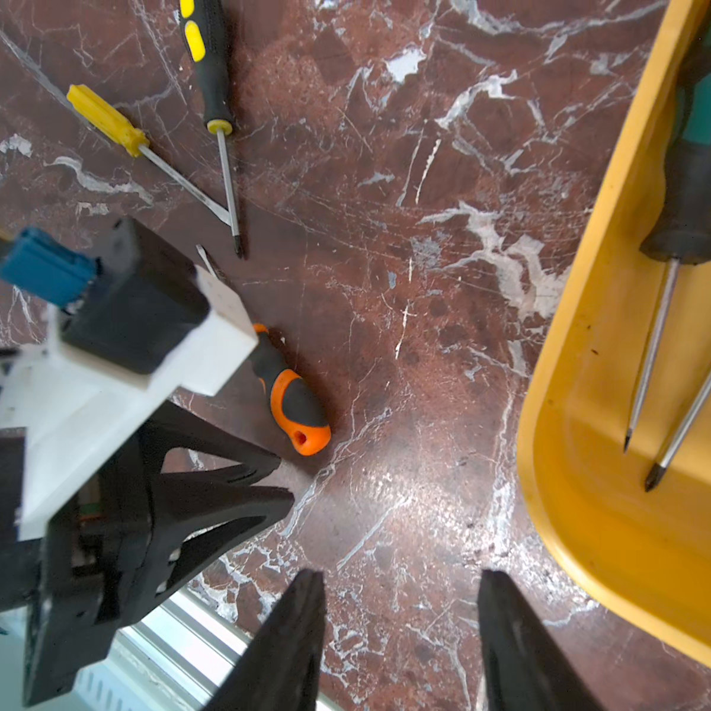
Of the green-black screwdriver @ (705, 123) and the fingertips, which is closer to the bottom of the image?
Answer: the fingertips
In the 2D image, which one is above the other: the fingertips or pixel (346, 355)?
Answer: pixel (346, 355)
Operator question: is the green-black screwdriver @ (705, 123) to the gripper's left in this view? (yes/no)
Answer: no
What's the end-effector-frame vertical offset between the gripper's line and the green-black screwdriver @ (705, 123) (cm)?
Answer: up 9.4 centimetres
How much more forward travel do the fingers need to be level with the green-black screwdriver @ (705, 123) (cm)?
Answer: around 10.3 centimetres
